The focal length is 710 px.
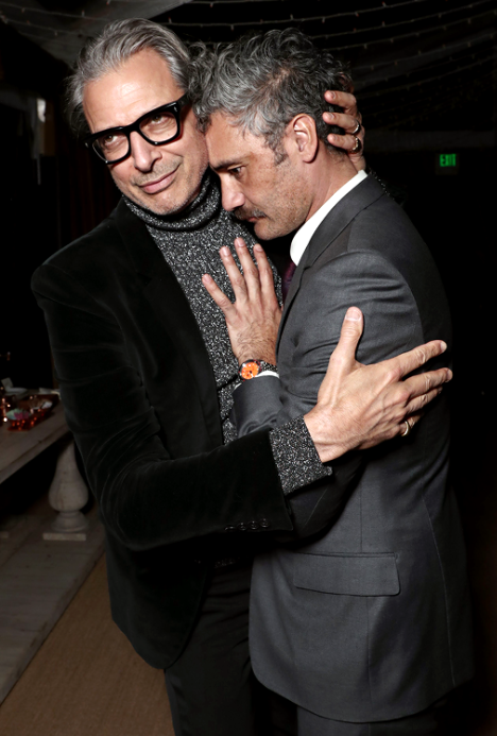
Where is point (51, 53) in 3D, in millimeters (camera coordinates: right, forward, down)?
(-1208, 4354, -1927)

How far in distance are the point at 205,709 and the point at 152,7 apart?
3.70 m

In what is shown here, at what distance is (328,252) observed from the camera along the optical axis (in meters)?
1.23

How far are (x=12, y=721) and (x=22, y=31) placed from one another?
138 inches

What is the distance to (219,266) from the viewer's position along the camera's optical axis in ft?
5.42

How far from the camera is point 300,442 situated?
3.81 feet

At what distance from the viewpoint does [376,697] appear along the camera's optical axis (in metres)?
1.30

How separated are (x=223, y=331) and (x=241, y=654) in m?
0.77

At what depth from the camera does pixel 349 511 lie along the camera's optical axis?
128cm

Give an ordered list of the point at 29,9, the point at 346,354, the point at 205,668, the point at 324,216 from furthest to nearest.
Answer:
1. the point at 29,9
2. the point at 205,668
3. the point at 324,216
4. the point at 346,354

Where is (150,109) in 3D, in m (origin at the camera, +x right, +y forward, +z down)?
(-0.20, 1.45, -0.53)

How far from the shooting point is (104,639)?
122 inches

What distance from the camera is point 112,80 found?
1443 millimetres

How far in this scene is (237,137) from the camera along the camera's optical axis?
4.47 feet

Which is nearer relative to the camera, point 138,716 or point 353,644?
point 353,644

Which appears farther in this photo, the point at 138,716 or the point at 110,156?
the point at 138,716

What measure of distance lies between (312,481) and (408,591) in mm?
304

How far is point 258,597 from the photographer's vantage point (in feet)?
4.85

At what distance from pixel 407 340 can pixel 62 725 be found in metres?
2.11

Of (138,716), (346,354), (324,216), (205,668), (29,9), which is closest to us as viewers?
(346,354)

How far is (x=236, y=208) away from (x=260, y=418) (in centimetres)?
48

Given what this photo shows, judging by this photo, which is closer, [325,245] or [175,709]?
[325,245]

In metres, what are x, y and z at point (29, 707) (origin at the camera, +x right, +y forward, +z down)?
(-0.82, 2.65, 1.28)
